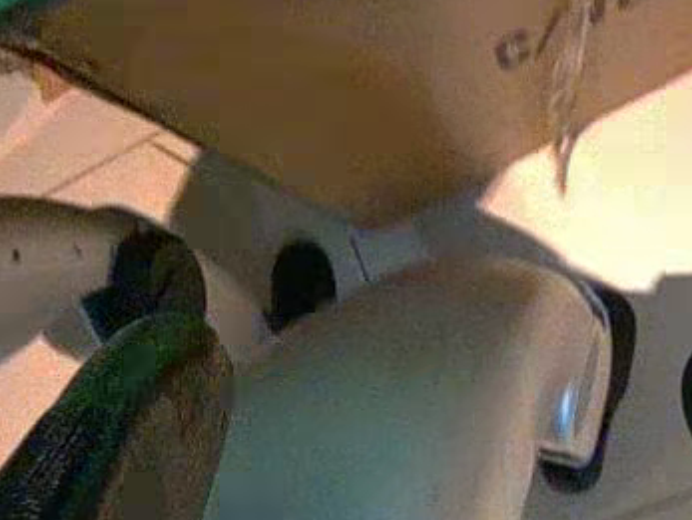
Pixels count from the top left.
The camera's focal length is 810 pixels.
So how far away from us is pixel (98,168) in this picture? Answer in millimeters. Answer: 834 mm.
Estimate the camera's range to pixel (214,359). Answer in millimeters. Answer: 98 mm.
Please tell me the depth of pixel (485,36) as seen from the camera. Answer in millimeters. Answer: 461 mm.
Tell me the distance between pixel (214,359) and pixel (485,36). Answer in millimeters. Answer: 399 mm.
